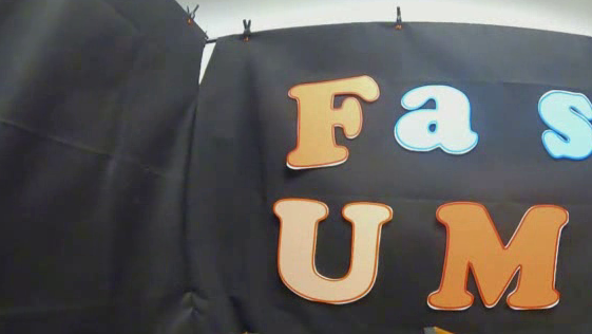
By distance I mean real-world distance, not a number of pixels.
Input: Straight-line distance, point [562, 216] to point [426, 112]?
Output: Around 0.487 meters, point to point.
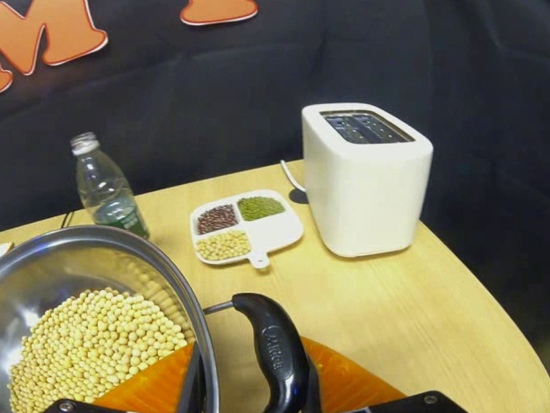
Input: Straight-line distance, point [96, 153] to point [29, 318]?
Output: Around 0.212 meters, point to point.
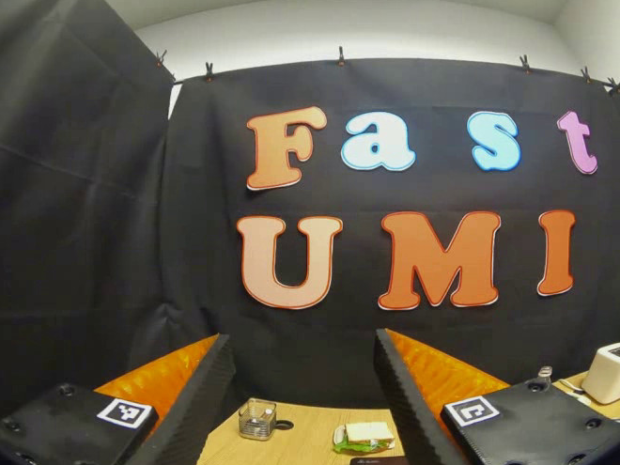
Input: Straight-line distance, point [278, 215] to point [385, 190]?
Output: Around 0.332 meters, point to point.
